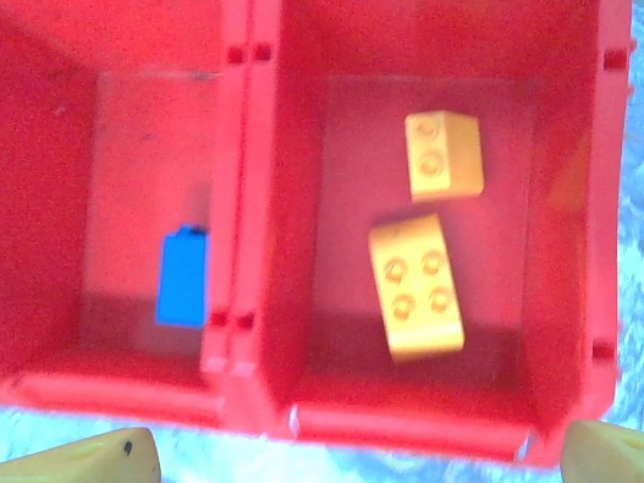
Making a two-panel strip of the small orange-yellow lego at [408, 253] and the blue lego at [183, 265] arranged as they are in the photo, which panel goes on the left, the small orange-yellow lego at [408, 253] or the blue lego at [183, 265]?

the blue lego

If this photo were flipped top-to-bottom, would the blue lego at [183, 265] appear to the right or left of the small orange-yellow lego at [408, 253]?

left

